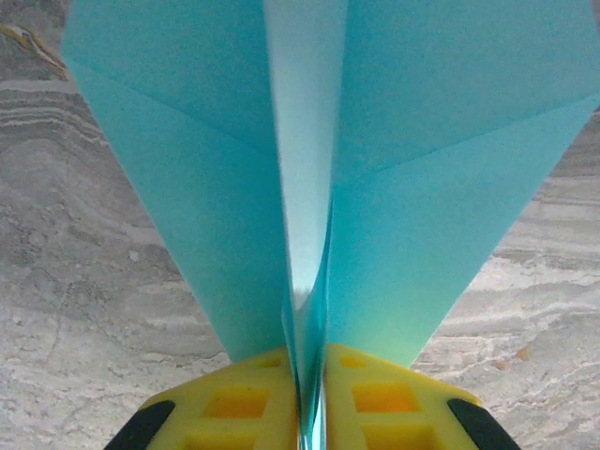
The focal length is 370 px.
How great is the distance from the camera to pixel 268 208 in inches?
3.48

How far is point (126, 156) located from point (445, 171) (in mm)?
77

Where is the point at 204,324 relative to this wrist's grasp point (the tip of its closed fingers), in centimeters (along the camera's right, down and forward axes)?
(-2.9, -0.7, 0.9)

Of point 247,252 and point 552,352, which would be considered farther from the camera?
point 552,352

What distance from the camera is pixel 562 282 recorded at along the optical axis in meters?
0.105

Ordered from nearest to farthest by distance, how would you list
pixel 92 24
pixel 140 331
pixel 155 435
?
pixel 155 435 → pixel 92 24 → pixel 140 331

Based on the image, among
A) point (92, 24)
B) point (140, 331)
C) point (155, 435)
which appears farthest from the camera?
point (140, 331)

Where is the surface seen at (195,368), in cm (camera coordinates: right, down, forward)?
(-3.1, 4.1, 10.6)

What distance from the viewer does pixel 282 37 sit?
0.079 m

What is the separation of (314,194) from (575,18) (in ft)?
0.233

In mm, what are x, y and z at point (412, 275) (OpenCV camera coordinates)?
(28, 13, 95)

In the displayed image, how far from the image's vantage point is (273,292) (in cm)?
9.3

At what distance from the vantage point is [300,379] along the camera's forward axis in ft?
0.243

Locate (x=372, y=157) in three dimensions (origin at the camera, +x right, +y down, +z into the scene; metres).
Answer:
(0.016, -0.016, 0.087)

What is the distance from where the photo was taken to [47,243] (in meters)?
0.094

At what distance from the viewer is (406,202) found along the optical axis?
9.0 cm

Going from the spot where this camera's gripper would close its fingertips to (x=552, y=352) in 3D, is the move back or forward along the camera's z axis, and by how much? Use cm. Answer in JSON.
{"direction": "forward", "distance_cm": 1.8}

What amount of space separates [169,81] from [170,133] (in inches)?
0.45

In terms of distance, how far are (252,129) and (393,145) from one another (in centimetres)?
3.3

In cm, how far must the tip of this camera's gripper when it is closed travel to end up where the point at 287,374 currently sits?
2.1

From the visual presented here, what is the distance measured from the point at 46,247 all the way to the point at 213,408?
6.4 centimetres

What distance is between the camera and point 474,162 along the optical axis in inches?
3.49

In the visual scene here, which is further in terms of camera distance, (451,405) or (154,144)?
(154,144)

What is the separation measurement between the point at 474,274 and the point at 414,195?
3.1 cm

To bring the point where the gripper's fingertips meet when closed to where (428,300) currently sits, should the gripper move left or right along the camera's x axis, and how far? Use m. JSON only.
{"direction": "right", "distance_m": 0.032}

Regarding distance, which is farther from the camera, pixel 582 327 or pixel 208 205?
pixel 582 327

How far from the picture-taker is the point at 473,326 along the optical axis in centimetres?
10.7
